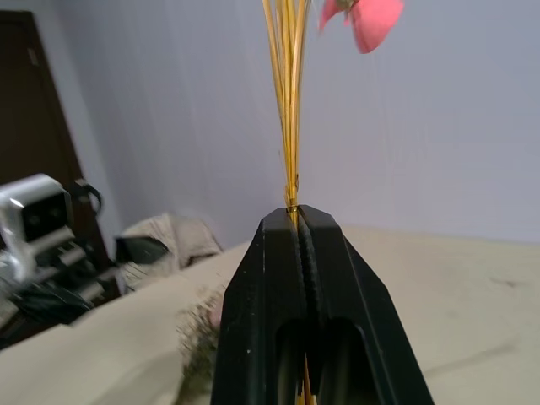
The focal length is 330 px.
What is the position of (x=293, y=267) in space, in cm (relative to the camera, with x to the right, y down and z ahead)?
(0.6, 1.3, 6.6)

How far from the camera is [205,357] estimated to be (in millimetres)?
364

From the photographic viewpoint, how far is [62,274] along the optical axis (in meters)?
0.26

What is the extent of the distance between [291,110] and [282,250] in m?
0.04

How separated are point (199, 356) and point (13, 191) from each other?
0.25 metres

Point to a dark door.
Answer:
(33, 143)

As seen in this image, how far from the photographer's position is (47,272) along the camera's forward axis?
0.26 meters

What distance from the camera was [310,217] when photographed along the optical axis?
8.4cm

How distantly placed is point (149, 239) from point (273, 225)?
240 mm

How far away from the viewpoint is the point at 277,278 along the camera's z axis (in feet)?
0.21

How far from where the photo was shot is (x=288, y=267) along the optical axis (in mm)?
66

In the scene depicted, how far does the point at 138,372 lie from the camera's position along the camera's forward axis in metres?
0.45

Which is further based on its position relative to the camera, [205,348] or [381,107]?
[381,107]

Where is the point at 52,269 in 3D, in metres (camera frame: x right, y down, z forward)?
(-0.165, 0.053, 0.258)

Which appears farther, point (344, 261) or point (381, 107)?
point (381, 107)

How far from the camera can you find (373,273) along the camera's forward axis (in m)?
0.07

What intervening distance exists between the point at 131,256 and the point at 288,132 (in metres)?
0.25
